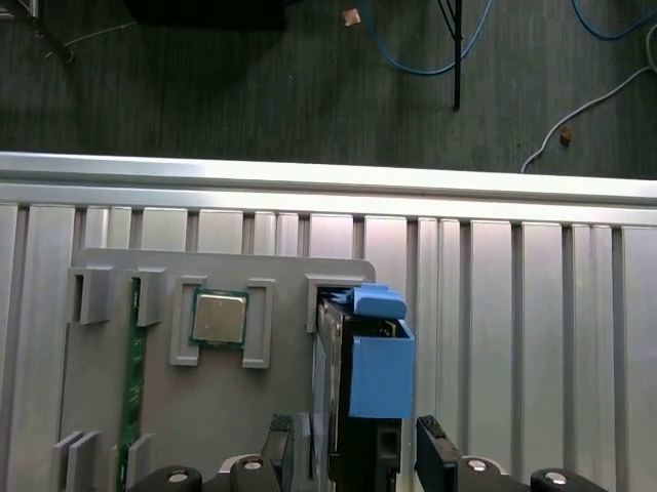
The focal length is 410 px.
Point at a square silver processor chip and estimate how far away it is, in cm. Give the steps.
Location: (220, 318)
Opposite edges: (195, 316), (244, 321)
Size in the image = sqrt((244 - 195)**2 + (321 - 316)**2) = 49 px
True size ~ 3.2 cm
Depth = focal length * true size / size in the image = 410 * 3.2 / 49 = 26.8 cm
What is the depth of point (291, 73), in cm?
112.8
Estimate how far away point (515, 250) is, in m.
0.305
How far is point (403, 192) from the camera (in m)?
0.304
